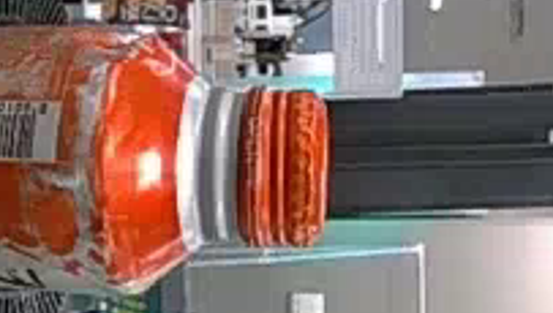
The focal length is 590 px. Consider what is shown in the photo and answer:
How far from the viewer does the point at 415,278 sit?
2.306 meters

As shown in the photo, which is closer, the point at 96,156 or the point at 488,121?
the point at 96,156

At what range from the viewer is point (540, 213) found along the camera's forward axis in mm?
2405

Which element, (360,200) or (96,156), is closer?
(96,156)

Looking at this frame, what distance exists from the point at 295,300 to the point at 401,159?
39.79 inches

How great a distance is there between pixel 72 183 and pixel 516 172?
5.270 ft

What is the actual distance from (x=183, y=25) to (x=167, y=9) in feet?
0.201

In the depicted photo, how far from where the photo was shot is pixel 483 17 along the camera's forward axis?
4.716 m

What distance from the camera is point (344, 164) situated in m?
1.526

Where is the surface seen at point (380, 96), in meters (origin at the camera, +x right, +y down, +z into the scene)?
(0.295, -0.171, 1.676)

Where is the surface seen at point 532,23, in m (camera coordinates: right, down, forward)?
(1.702, -0.888, 3.888)

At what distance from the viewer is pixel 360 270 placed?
7.589ft

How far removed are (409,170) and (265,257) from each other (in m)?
0.870

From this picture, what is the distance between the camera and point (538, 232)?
7.417 ft

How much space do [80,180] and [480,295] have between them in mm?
2371

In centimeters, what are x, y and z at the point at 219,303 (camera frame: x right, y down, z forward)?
(-22.5, 58.2, 233.8)

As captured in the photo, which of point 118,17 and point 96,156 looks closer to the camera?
point 96,156

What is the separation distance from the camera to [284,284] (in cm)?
232.4

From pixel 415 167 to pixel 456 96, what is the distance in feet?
0.846

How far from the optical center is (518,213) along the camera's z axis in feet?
7.969

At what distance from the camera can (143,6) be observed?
159.8 centimetres
